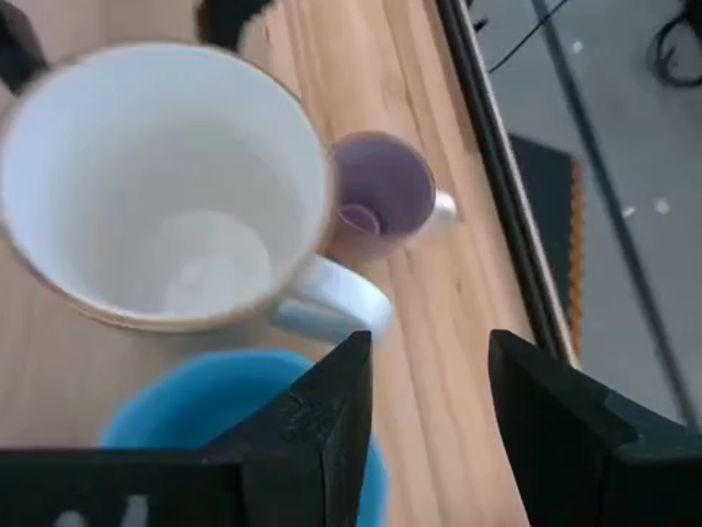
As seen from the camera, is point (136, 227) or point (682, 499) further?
point (136, 227)

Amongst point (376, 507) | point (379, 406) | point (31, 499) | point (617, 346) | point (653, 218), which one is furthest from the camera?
point (653, 218)

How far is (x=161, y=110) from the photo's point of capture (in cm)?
15.6

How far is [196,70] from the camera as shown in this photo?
0.506 feet

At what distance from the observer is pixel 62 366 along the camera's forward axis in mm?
280

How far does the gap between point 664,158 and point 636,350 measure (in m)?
0.78

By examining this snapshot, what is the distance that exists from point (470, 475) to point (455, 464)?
0.02m

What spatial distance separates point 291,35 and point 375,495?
46.7 cm

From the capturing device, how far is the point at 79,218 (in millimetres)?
146

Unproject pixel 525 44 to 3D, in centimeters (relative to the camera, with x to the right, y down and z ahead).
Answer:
(64.7, -80.9, 171.2)

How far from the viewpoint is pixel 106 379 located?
28.3cm

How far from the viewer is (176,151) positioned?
0.537 ft

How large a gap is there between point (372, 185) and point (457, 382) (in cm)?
18.9

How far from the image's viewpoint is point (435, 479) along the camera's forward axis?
0.39 meters

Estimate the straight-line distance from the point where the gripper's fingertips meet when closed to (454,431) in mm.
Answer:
330

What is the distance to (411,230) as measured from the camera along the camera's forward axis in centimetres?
35.3

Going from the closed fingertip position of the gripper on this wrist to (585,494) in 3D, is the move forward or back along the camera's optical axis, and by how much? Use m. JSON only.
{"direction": "back", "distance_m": 0.047}

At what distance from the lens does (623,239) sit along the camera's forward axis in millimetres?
1542

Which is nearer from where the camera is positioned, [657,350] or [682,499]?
[682,499]

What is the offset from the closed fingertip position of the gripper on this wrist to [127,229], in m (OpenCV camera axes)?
(-0.091, -0.030, 0.052)

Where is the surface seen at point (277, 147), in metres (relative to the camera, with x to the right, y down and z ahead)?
(-0.025, -0.039, 0.165)

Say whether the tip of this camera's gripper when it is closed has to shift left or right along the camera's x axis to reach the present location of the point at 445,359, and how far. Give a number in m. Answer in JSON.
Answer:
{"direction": "right", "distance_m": 0.065}

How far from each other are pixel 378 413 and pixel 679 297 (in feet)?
5.16

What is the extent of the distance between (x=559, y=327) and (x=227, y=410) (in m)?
0.36

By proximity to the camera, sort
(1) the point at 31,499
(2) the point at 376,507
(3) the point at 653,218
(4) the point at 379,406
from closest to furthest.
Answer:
(1) the point at 31,499 < (2) the point at 376,507 < (4) the point at 379,406 < (3) the point at 653,218

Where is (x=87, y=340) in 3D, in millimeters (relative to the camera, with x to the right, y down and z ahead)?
(-151, 44, 287)
